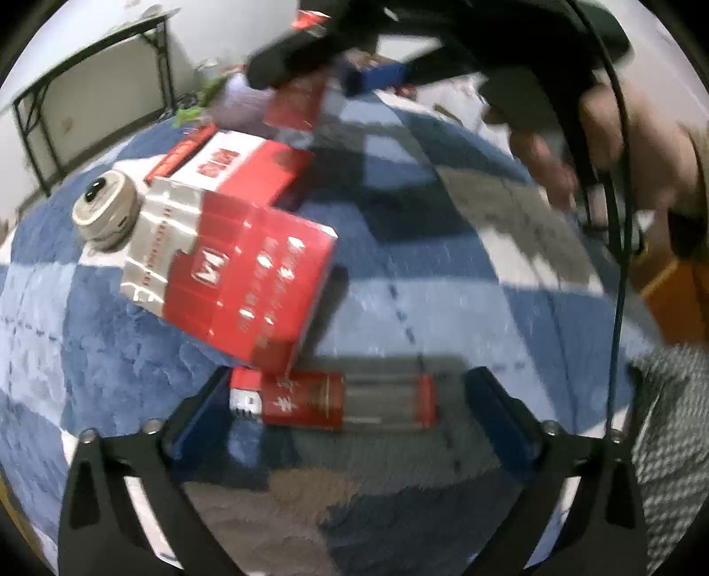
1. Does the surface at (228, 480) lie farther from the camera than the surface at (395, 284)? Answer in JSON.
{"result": false}
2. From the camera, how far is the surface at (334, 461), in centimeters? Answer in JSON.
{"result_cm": 8.8}
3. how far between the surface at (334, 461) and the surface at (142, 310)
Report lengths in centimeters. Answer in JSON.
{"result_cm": 11.1}
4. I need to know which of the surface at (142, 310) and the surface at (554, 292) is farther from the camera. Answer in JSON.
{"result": "surface at (554, 292)"}
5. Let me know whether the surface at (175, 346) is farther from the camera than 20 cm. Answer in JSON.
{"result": false}
